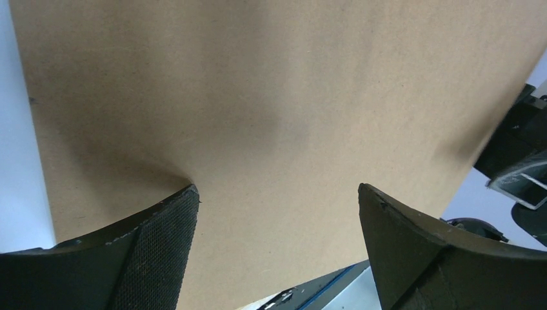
The range from the camera to the board near (277, 129) is 0.168 metres.
Relative to the camera, the point at (268, 149) sits at a depth of 0.172 metres.
The depth gap between the point at (118, 19) and the farther point at (247, 175) is 0.074 metres.
